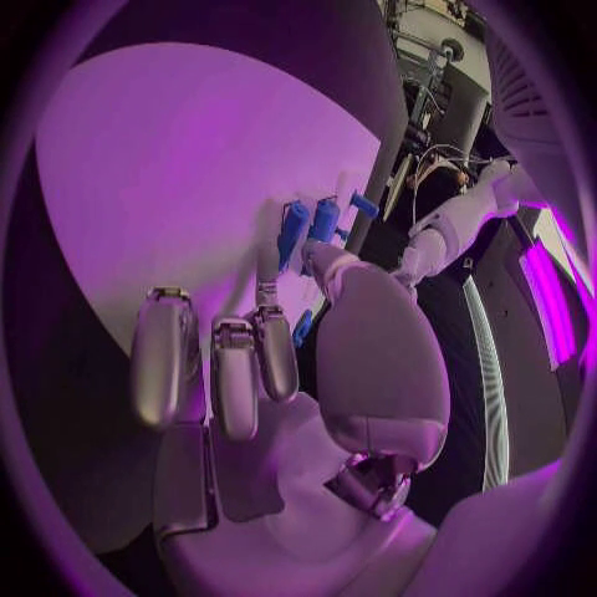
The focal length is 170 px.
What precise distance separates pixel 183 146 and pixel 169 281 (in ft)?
0.17

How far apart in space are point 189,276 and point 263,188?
0.06 meters

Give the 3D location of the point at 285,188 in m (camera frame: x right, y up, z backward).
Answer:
(-0.007, 0.064, -0.113)

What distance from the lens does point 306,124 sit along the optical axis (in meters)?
0.09

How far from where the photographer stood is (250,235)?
0.359ft

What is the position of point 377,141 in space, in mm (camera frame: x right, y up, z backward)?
(142, 215, -218)

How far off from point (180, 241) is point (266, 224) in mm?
63

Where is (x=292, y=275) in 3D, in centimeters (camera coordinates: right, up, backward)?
(-0.2, 2.2, -20.0)

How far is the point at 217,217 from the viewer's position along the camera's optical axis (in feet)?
0.27

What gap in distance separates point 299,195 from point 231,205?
0.216ft

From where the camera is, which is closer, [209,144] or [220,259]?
[209,144]

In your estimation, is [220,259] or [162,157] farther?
[220,259]

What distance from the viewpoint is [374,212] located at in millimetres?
212

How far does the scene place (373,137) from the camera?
196 millimetres

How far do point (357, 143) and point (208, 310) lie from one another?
0.22m

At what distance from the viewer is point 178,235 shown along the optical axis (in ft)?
0.22

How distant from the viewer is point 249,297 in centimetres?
14.5

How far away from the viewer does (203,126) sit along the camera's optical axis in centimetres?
5.1

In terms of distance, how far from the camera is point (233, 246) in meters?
0.10

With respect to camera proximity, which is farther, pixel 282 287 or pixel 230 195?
pixel 282 287

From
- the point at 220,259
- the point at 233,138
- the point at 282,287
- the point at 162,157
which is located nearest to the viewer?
the point at 162,157

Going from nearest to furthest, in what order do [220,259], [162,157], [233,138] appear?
[162,157], [233,138], [220,259]

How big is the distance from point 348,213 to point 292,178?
17.2 centimetres
